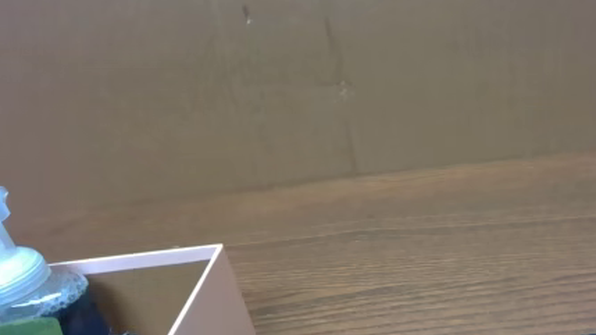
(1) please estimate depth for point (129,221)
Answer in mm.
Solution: Approx. 677 millimeters.
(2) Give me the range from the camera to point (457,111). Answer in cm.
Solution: Approx. 57.1 centimeters.
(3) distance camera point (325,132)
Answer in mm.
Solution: Approx. 626 millimeters.
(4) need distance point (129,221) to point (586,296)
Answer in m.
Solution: Approx. 0.586 meters.
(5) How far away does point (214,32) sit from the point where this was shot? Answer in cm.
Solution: Approx. 60.5 centimeters.
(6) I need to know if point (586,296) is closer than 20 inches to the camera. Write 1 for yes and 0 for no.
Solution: 1
